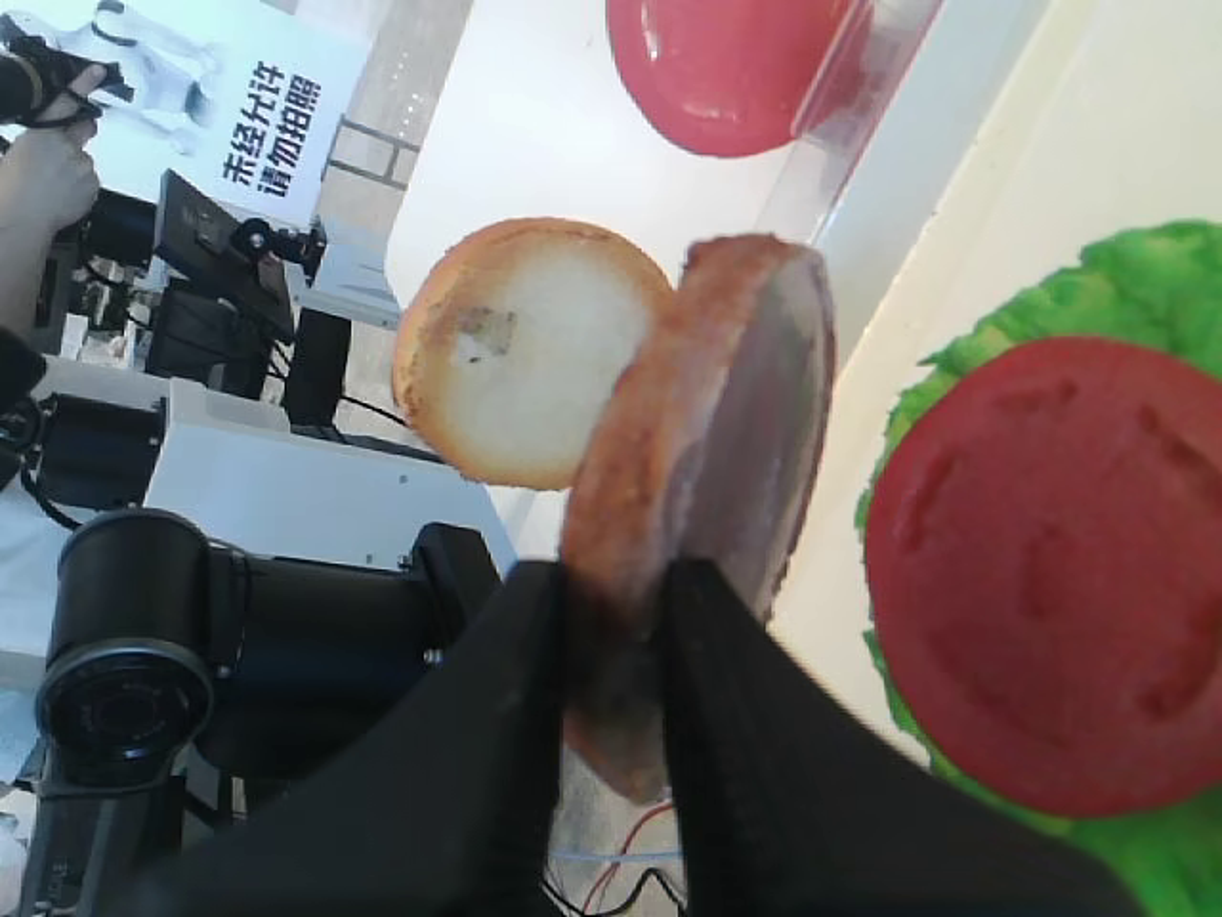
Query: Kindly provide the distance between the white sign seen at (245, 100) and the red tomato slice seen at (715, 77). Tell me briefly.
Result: 2405 millimetres
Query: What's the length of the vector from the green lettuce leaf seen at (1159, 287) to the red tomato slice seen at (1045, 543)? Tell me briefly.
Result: Estimated: 52 millimetres.
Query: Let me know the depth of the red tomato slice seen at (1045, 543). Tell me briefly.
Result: Roughly 168 millimetres from the viewpoint.
